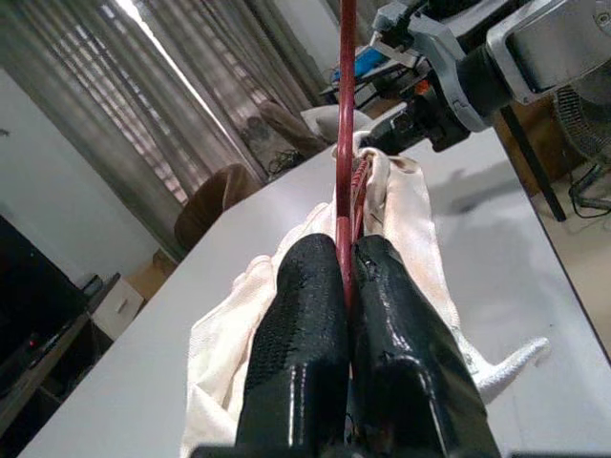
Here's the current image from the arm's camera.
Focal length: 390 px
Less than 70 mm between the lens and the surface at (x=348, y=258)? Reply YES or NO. NO
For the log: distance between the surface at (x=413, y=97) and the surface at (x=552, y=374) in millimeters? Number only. 229
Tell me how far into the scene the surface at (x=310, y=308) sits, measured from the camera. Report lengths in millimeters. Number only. 66
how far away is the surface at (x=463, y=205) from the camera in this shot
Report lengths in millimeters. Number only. 326
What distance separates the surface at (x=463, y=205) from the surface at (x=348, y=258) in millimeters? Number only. 271
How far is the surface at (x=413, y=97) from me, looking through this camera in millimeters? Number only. 323
